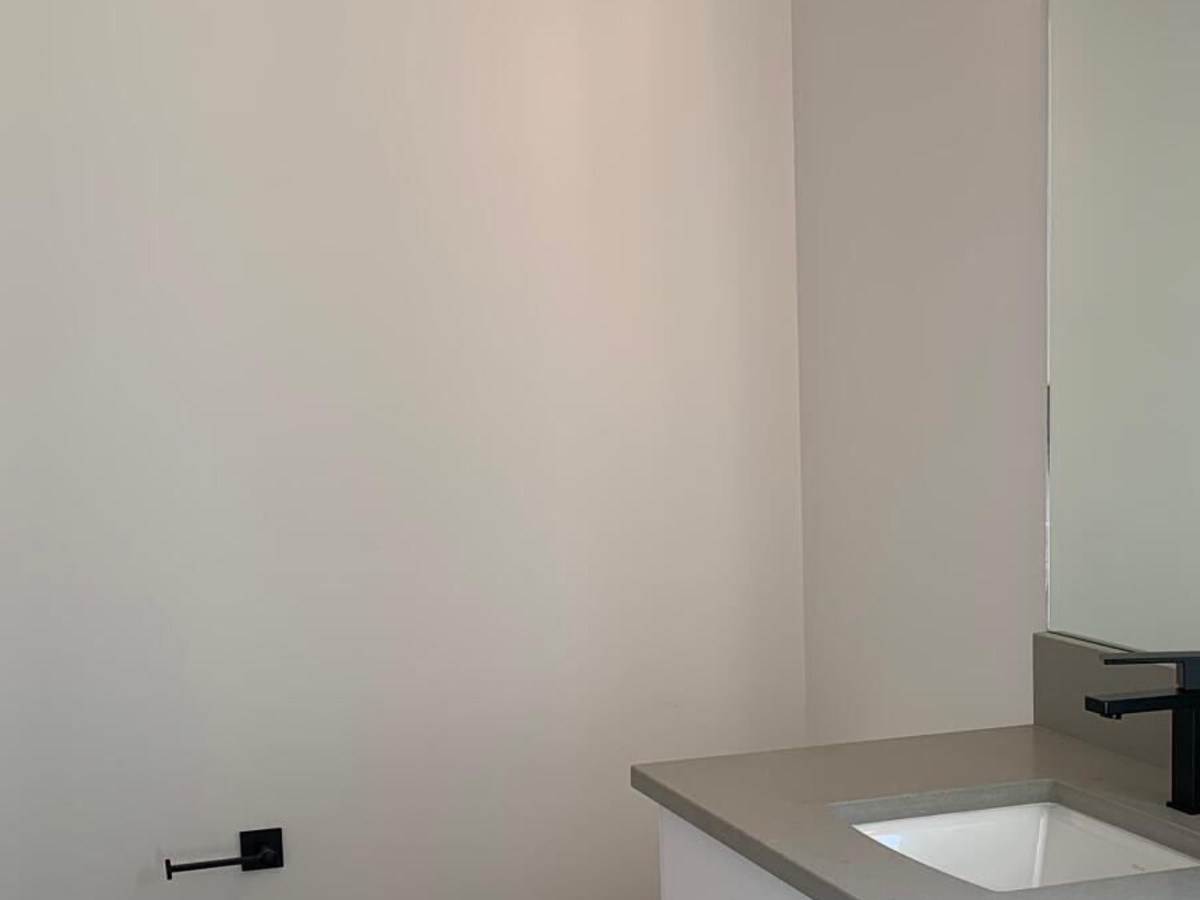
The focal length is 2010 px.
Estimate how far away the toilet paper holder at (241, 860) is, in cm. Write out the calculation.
Edge pixels: (162, 865), (285, 848)
Actual size ≈ 19.9 cm
Size in the image = √((285 − 162)² + (865 − 848)²) = 124 px
Distance = focal length × actual size / size in the image = 2010 × 19.9 / 124 = 322.6 cm
